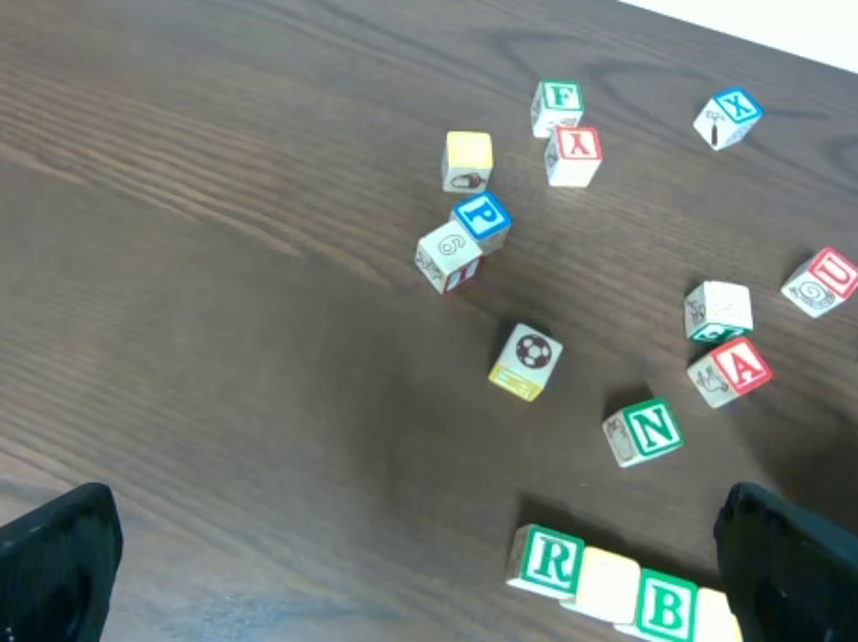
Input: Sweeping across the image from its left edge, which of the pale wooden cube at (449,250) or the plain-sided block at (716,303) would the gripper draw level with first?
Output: the pale wooden cube
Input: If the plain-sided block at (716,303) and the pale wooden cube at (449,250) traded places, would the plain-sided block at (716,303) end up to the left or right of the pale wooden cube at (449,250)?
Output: left
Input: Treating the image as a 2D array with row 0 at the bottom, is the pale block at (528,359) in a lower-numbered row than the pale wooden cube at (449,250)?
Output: yes
